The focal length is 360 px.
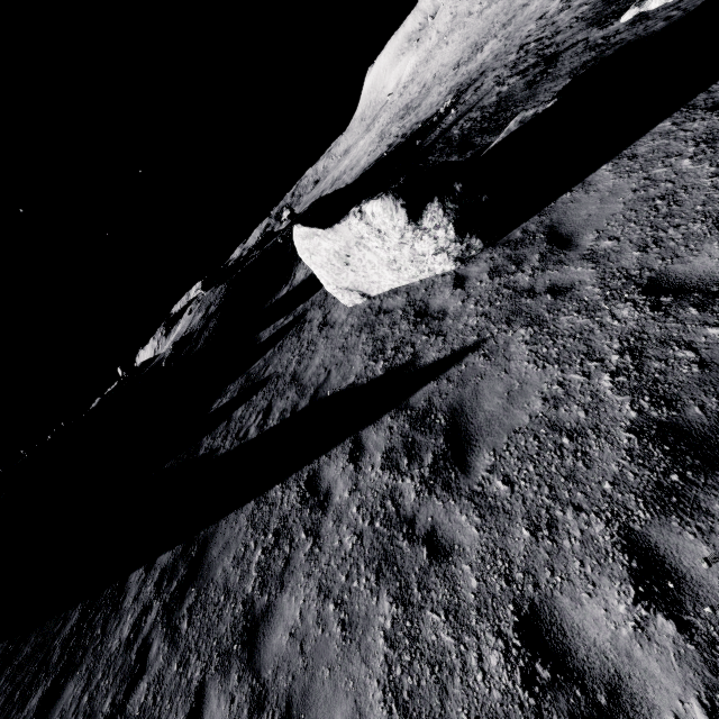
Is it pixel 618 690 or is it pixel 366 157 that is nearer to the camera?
pixel 618 690

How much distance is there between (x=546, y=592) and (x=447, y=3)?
95.0m

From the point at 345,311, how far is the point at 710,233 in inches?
310

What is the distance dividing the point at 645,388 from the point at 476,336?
261 cm

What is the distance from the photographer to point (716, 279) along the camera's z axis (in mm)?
4023

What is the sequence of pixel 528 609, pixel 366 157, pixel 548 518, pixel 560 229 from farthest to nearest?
1. pixel 366 157
2. pixel 560 229
3. pixel 548 518
4. pixel 528 609

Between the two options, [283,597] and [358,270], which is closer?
[283,597]

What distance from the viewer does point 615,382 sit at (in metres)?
4.02

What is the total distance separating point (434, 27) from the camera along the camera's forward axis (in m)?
68.1

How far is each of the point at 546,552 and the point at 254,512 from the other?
5353 millimetres

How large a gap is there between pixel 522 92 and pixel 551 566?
58.3 feet

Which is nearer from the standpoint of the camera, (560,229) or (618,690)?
(618,690)

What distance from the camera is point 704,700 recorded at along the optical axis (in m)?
2.31

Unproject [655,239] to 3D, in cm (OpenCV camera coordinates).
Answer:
(406, -164, 493)

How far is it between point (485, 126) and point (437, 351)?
13059 mm

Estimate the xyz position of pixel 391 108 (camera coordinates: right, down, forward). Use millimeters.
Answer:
(6563, -51466, 73688)

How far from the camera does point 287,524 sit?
6.14 meters

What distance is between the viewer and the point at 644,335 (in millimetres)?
4156

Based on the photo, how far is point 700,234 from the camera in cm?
452

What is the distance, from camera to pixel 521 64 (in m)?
18.0

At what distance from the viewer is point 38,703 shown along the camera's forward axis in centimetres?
733

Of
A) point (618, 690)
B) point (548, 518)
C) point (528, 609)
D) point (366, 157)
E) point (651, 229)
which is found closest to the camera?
point (618, 690)

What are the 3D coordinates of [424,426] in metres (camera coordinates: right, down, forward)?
(0.99, 1.02, 5.51)
